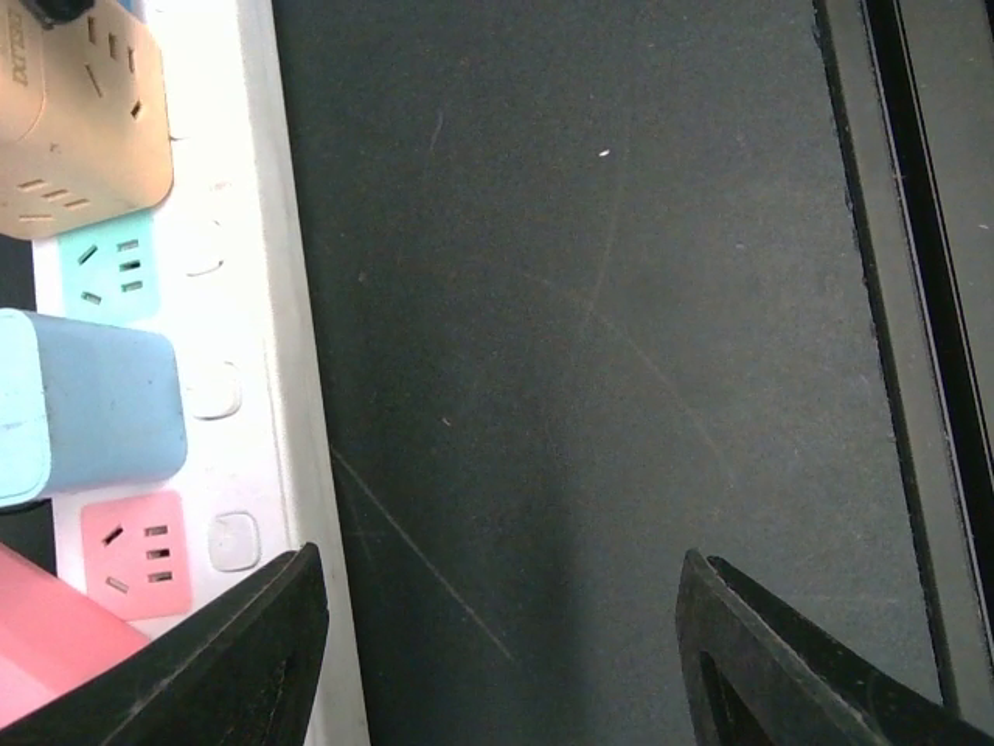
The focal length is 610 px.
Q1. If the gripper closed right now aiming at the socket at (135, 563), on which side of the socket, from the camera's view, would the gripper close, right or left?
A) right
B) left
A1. A)

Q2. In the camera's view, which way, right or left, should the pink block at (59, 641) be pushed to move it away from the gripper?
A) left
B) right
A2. A)

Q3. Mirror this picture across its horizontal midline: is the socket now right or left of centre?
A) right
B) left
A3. B)

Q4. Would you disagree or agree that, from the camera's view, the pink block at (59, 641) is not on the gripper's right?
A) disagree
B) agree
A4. B)

